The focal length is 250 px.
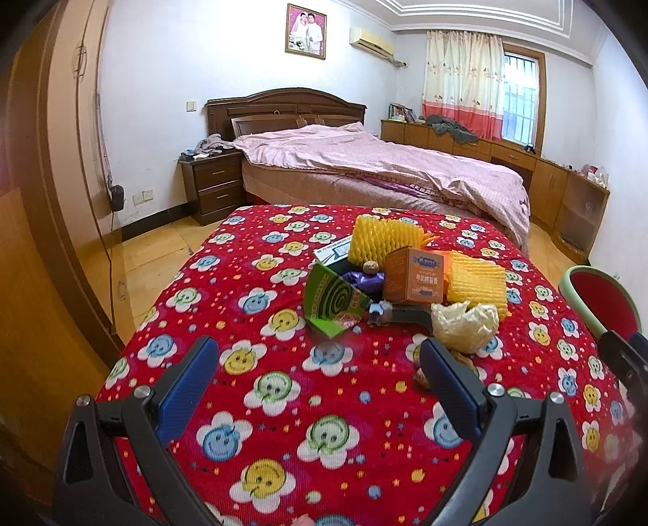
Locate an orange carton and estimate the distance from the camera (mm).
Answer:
(415, 277), 208 mm

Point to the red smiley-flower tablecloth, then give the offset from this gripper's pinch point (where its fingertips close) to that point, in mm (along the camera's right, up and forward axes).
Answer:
(259, 308), offset (-62, -6, 115)

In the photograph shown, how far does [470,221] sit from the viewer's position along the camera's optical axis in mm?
464

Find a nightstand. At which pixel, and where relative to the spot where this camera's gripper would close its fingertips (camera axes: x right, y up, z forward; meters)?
(213, 186), offset (-0.797, 0.633, 1.523)

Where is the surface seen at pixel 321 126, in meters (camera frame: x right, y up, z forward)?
(0.002, 1.443, 2.259)

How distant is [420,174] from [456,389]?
3.492 ft

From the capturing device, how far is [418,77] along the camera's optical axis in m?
2.737

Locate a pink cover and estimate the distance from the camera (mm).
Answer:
[385,170], 1052 mm

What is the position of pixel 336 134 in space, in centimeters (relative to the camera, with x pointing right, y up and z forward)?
(15.0, 132.6, 222.2)

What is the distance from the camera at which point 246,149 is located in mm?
1693

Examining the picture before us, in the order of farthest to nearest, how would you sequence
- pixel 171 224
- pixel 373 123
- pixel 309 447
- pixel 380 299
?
1. pixel 373 123
2. pixel 171 224
3. pixel 380 299
4. pixel 309 447

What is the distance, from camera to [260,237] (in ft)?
1.226

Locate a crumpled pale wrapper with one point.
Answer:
[464, 324]

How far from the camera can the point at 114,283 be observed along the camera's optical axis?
0.648 meters

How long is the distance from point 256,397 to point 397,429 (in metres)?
0.103

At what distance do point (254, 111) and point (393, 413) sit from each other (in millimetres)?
2393

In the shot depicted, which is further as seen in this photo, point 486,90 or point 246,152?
point 486,90

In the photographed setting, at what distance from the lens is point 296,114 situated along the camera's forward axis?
2185 mm

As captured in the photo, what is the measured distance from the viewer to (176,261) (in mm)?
1337

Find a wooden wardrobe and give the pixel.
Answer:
[45, 202]

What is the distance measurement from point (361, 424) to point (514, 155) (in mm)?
3317

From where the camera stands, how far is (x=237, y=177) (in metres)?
1.750

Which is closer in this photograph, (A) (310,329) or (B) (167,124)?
(A) (310,329)
